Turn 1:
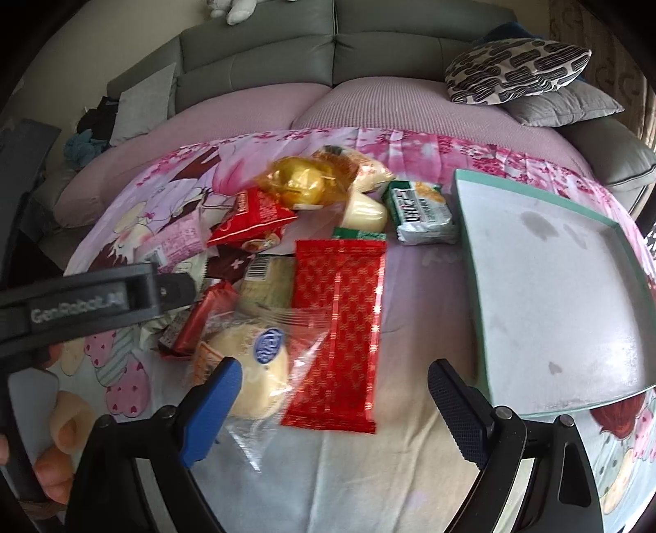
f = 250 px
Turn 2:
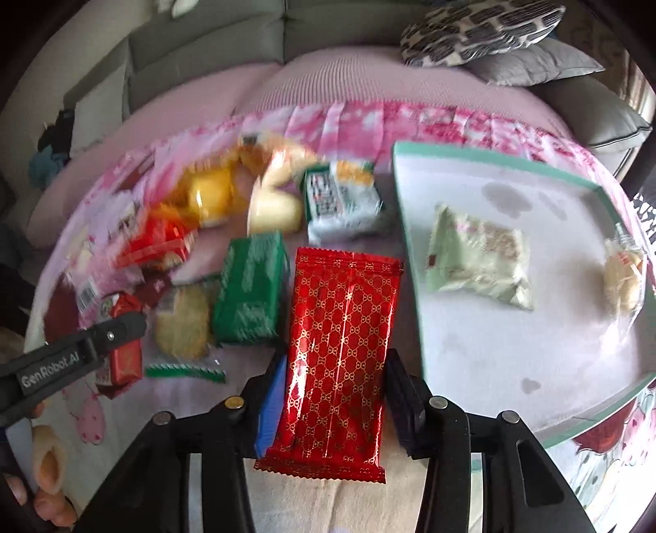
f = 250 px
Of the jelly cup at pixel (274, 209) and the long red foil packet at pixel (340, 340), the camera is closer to the long red foil packet.
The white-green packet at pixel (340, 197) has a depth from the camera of 16.7 cm.
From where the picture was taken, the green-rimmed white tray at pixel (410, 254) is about 14.2 cm away.
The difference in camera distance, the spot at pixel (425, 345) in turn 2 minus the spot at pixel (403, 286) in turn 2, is -2.1 cm.
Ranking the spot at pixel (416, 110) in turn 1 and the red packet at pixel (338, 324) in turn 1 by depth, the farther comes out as the spot at pixel (416, 110) in turn 1.
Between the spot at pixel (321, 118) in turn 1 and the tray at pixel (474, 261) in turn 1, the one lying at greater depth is the spot at pixel (321, 118) in turn 1.
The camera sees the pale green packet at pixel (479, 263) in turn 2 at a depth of 13.8 cm.
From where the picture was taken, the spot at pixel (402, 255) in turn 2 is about 17.0 cm away.
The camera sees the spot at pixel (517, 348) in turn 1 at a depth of 14.6 cm.
